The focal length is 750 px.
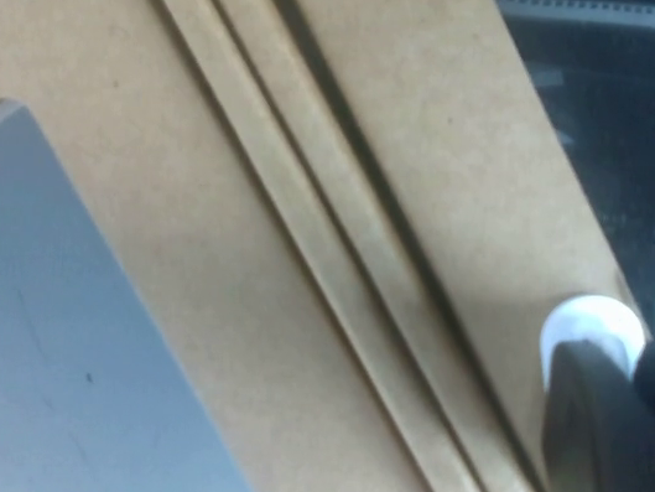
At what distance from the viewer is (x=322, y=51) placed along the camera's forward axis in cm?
10.8

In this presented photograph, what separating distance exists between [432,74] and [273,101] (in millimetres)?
24

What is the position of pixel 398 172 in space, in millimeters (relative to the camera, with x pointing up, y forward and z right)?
(11, 110, 10)

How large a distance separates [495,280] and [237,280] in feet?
0.13

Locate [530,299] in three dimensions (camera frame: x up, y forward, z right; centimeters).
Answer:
(-0.8, 11.1, 3.0)

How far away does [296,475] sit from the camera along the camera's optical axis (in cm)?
12.3

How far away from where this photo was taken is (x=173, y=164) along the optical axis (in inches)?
4.52

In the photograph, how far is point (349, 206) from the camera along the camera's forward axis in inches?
4.41

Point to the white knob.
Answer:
(588, 324)

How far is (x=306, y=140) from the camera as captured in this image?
111mm

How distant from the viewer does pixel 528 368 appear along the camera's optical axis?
113 millimetres

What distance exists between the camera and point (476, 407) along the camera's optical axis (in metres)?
0.12

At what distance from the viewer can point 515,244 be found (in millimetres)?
110

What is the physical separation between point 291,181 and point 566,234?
1.61 inches
